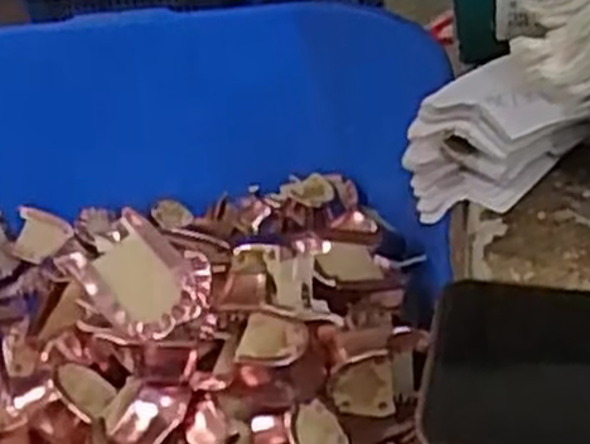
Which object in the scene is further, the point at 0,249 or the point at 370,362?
the point at 0,249

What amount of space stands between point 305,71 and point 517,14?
319 millimetres

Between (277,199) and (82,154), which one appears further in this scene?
(82,154)

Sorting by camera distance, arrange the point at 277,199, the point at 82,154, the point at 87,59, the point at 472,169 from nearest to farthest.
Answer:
the point at 472,169
the point at 277,199
the point at 87,59
the point at 82,154

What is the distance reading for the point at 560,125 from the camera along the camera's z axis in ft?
1.390

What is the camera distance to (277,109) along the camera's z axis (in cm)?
83.7

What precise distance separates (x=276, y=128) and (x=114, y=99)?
14.1cm

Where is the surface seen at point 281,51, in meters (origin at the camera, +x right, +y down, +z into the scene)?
(-0.010, -0.134, 0.771)

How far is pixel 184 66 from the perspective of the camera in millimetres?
800

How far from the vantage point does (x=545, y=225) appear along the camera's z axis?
1.335 ft

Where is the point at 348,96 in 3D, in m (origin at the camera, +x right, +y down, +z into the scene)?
(0.044, -0.103, 0.807)

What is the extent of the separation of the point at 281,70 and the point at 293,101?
4.3 cm

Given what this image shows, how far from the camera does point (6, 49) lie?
31.85 inches

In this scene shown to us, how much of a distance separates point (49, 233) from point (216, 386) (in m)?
0.395

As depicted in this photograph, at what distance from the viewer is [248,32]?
0.754 metres

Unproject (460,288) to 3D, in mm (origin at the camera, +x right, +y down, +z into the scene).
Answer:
(61, 24, 365)

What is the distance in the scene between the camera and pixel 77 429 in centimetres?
44.1

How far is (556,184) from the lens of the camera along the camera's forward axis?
1.401 feet

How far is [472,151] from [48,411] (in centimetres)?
21.5

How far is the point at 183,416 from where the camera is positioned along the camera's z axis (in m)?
0.432

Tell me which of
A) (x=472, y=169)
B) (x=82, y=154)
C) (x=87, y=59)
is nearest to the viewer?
(x=472, y=169)

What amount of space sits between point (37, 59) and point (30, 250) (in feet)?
0.515
